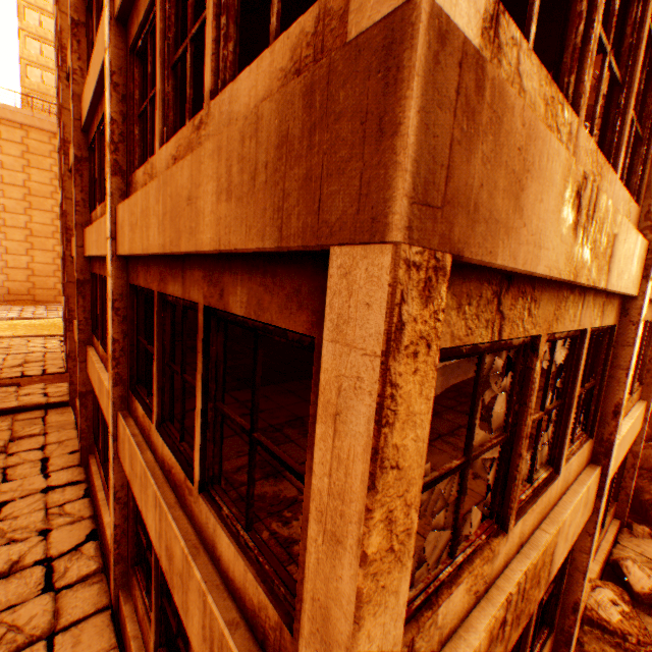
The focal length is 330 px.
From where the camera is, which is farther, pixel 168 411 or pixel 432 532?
pixel 168 411

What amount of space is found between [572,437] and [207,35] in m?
5.41

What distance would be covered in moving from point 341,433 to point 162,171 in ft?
10.8

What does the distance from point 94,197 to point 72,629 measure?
8.69m

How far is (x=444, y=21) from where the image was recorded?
0.94 metres

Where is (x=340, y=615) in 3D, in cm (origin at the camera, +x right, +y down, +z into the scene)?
(5, 107, 121)

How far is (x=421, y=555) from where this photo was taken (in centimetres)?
280

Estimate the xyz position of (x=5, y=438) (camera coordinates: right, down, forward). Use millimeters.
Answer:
(-9943, 3494, 10117)

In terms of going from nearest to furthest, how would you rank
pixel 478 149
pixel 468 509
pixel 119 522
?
1. pixel 478 149
2. pixel 468 509
3. pixel 119 522

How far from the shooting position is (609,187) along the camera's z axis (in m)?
2.94

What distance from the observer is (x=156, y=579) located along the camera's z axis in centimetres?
401

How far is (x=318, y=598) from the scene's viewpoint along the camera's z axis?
51.4 inches

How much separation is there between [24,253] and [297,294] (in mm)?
44409

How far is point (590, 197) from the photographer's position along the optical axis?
216 centimetres

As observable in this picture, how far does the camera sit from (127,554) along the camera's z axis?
538 cm

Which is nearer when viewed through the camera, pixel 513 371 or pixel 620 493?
pixel 513 371

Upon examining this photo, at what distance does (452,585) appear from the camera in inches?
80.0

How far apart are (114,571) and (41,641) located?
1.17 meters

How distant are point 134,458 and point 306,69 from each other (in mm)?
4467

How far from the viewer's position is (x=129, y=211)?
388 centimetres

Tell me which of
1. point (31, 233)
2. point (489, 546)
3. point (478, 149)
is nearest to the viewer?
point (478, 149)

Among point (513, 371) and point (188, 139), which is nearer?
point (513, 371)

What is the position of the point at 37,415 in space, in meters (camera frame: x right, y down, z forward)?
(-10.44, 3.22, 11.79)
